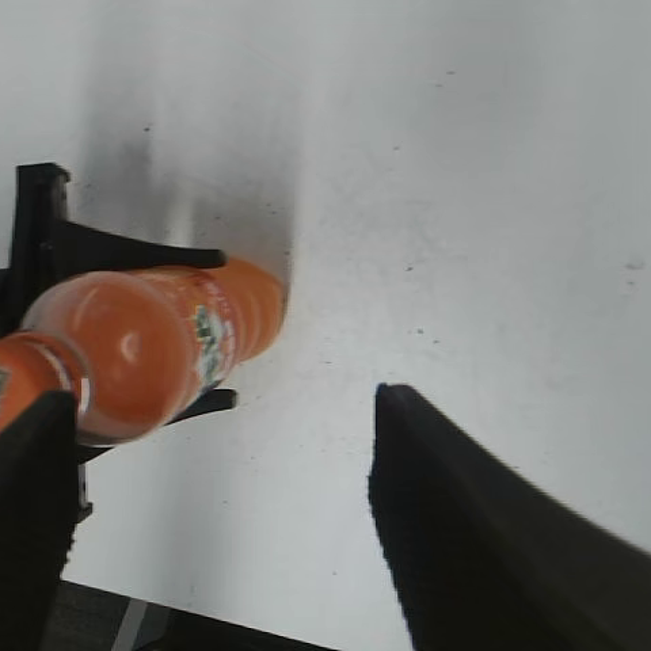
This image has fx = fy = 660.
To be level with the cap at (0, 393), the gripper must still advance 4.2 cm.
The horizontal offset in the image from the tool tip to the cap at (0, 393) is 5.5 cm to the left.
